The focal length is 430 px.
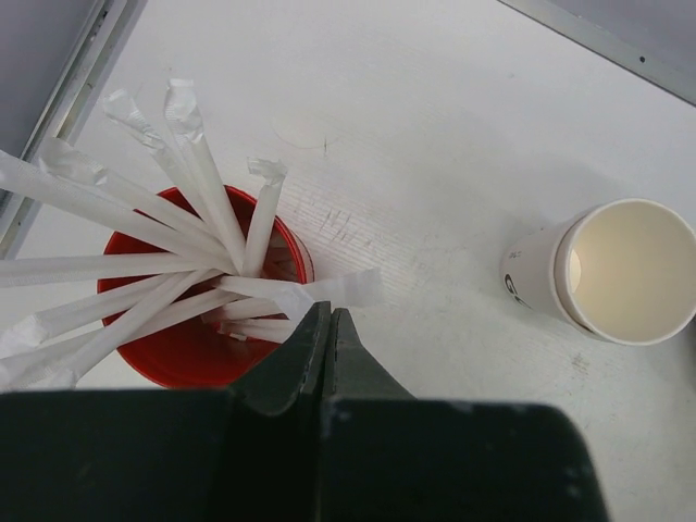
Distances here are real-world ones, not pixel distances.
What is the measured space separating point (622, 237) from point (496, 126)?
0.148 meters

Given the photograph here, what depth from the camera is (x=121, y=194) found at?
0.194 meters

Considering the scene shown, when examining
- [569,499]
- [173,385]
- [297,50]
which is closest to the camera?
[569,499]

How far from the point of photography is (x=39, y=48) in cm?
36.0

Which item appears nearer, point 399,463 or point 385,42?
point 399,463

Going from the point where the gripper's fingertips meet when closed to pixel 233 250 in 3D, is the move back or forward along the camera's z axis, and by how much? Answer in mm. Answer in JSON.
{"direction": "forward", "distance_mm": 96}

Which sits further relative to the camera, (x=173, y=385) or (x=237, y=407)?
(x=173, y=385)

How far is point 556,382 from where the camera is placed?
1.241 feet

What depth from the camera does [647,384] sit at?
1.253ft

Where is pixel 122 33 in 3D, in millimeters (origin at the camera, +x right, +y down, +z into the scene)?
(-194, -202, 367)

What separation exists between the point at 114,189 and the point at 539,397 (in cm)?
36.6

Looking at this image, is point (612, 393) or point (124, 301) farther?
point (612, 393)

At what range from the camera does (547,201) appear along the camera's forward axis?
379mm

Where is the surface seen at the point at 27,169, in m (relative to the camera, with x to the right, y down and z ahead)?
(-0.120, -0.036, 0.159)

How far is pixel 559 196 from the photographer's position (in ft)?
1.245

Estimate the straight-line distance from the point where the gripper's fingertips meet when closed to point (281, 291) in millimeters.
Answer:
39

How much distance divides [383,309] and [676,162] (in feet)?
0.981

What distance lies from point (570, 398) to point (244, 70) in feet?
1.339

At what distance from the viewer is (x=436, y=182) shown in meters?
0.375

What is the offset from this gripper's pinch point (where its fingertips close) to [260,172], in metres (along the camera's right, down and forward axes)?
(-0.029, -0.054, 0.022)

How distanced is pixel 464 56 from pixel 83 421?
16.39 inches

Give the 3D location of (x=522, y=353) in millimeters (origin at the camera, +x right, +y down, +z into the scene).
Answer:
(157, 78, 377)

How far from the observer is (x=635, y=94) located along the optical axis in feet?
1.255

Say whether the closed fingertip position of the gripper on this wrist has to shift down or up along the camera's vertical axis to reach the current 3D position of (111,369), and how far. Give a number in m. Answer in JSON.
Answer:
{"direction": "down", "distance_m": 0.071}

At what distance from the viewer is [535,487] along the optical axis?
2.9 cm

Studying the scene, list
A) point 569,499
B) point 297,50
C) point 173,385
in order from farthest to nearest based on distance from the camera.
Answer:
1. point 297,50
2. point 173,385
3. point 569,499

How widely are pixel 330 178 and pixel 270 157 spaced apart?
5.5cm
